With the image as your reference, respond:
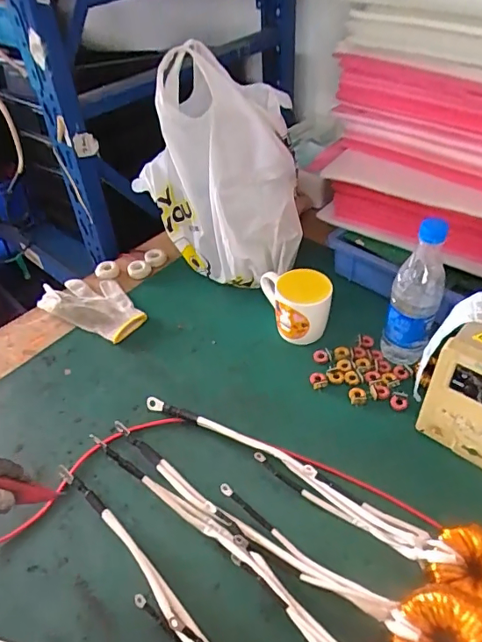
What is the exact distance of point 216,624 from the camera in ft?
1.678

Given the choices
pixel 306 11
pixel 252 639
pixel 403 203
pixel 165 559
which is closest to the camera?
pixel 252 639

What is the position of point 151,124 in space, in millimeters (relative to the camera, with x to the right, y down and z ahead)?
(-189, -412, 1042)

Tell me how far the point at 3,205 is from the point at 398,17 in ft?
3.482

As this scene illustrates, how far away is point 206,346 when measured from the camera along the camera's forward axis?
80.2cm

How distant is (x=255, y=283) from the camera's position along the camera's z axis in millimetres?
882

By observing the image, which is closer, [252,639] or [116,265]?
[252,639]

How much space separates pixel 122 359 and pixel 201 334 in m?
0.134

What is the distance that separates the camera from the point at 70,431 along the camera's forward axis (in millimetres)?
685

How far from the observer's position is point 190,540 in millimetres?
569

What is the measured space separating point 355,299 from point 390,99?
0.321m

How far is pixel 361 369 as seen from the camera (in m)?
0.739

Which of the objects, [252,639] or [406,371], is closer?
[252,639]

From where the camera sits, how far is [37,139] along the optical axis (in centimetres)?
111.4

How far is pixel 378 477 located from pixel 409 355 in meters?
0.191

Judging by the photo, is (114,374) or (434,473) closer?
(434,473)

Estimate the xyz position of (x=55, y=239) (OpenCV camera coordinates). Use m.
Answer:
(-0.495, -0.216, 1.309)

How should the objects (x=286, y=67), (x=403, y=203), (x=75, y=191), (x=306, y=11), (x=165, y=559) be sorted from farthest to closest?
(x=286, y=67) > (x=306, y=11) > (x=75, y=191) > (x=403, y=203) > (x=165, y=559)

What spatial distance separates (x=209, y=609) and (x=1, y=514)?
25.7 cm

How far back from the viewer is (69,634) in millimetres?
509

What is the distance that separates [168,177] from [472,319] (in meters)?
0.503

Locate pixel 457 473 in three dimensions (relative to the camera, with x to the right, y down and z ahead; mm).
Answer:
(277, 195, 639)

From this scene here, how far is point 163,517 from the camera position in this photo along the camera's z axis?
589 mm
